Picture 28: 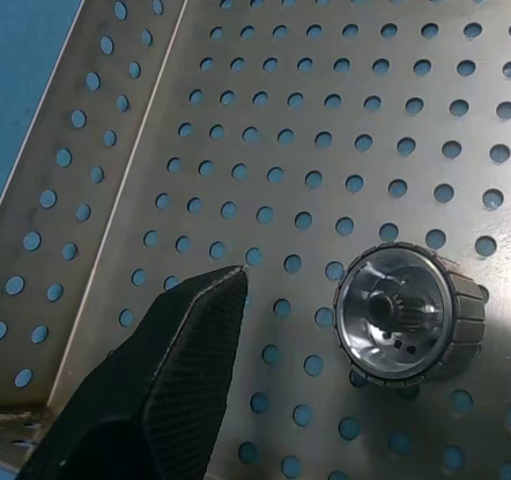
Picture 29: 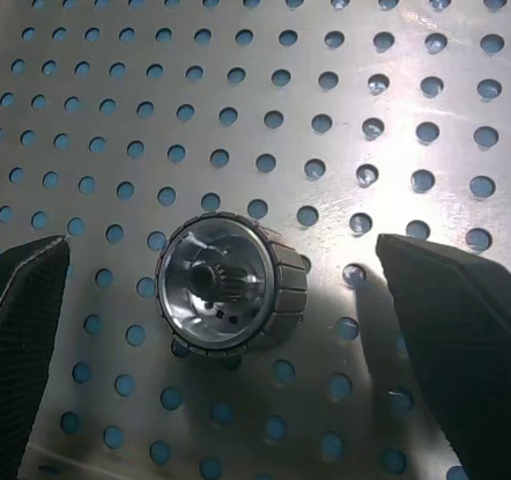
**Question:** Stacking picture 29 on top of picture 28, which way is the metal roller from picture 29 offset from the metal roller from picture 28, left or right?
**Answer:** left

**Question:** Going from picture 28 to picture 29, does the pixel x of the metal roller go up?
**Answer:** no

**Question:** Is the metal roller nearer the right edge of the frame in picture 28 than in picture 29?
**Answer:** yes

